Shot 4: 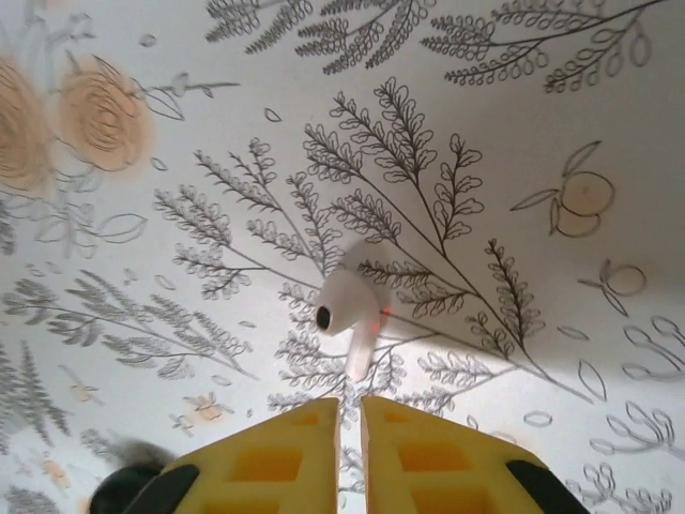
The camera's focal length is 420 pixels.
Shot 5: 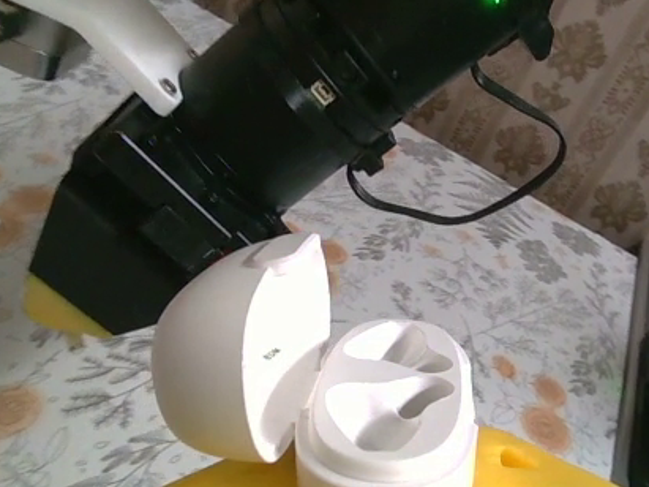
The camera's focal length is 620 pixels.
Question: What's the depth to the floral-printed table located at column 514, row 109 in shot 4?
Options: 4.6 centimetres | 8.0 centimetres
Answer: 8.0 centimetres

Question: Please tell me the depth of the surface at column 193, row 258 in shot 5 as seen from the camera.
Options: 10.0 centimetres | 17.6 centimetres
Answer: 17.6 centimetres

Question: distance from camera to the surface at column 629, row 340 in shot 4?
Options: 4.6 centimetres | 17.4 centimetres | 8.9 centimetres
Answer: 8.9 centimetres

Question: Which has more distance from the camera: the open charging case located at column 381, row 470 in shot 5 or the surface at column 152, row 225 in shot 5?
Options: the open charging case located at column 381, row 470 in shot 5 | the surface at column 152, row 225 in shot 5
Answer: the surface at column 152, row 225 in shot 5

